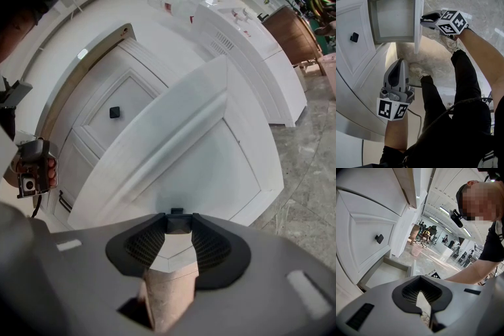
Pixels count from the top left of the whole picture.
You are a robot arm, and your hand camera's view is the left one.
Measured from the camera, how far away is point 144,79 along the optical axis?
8.49 inches

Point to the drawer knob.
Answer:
(177, 223)

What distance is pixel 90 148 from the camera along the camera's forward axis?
26.7 cm

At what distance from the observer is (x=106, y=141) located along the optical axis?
27.1 cm

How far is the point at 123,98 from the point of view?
0.239 m

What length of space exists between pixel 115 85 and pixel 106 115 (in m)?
0.092

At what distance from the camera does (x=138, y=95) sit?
23.7 cm

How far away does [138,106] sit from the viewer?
0.247 m

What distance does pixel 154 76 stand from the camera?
211mm

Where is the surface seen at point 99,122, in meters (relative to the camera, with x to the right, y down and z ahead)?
(-0.208, -0.132, 0.253)

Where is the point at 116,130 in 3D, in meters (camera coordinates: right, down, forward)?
(-0.153, -0.108, 0.266)

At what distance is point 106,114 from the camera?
250mm
